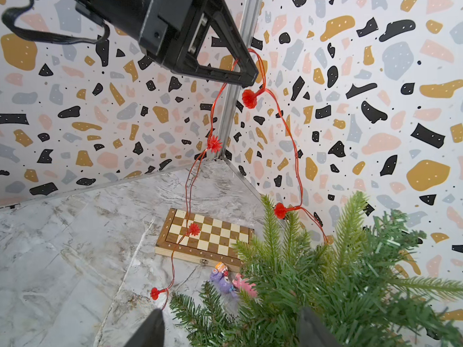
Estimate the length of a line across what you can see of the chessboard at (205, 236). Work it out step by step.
Real size ≈ 12.1 cm
Edges: (199, 263), (210, 217)
Size in pixels = sqrt((210 - 199)^2 + (263 - 217)^2) = 47 px
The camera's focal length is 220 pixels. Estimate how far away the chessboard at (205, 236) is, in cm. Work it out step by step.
Depth = focal length * real size / size in pixels = 220 * 12.1 / 47 = 56.6 cm
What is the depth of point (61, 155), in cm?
59.1
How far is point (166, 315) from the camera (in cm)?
44.7
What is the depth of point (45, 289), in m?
0.427
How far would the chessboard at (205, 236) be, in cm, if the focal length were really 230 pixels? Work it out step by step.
Depth = focal length * real size / size in pixels = 230 * 12.1 / 47 = 59.2 cm
